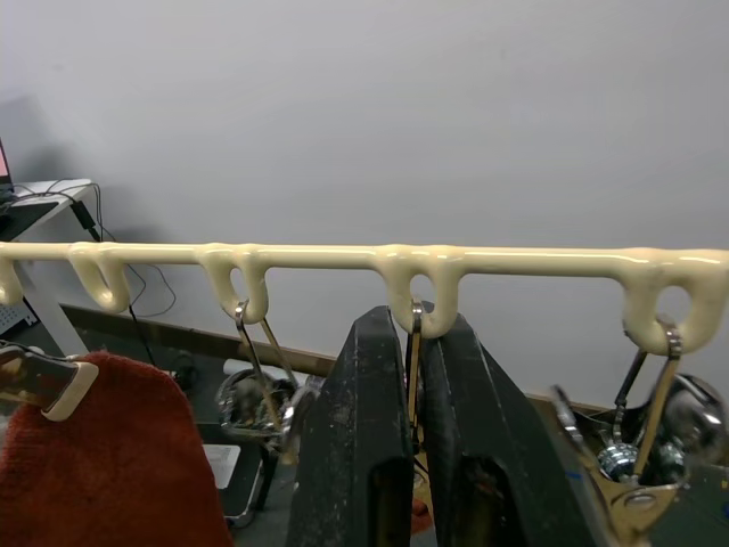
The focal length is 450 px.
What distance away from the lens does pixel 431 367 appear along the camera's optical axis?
0.262ft

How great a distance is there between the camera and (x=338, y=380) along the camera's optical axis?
0.07 metres

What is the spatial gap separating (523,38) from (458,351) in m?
0.72

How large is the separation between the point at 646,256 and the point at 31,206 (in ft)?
3.69

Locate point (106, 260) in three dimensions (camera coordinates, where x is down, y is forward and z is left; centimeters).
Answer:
(-0.2, 10.3, 6.1)

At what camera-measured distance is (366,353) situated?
0.08 m

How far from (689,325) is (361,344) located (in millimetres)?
59

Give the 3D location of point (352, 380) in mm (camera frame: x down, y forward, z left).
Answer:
(18, 72, 2)

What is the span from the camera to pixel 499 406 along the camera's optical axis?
0.07 m

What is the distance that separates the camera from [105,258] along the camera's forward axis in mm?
103

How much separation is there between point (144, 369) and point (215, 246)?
0.06 metres

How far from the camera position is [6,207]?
91.5 centimetres

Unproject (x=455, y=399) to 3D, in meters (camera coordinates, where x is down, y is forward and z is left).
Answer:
(0.020, 0.068, -0.014)

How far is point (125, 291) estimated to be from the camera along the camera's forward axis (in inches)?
4.17

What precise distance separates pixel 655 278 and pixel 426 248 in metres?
0.04

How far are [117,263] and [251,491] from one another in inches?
37.77

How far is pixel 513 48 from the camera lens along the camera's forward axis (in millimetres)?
670

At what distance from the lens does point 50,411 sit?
121 mm
